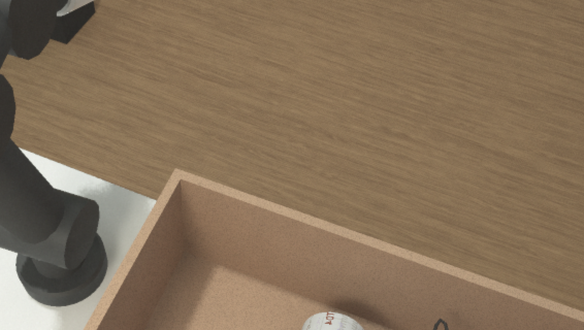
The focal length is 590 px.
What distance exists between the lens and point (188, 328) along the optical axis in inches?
27.63

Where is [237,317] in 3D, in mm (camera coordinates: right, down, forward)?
(-67, 187, 719)

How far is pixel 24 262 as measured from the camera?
27.17 inches

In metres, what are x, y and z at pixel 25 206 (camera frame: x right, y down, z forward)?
(-0.243, 0.038, 0.524)

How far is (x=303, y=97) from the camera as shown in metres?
2.078

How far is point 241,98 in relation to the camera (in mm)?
2039

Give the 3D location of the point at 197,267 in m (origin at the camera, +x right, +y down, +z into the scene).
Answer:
(-0.122, 0.132, 0.751)

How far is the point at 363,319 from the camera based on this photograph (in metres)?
0.739

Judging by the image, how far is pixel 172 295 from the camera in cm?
72.4

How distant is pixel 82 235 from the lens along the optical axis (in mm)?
636

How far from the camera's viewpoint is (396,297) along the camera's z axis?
67.2cm

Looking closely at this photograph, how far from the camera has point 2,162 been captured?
0.460 m
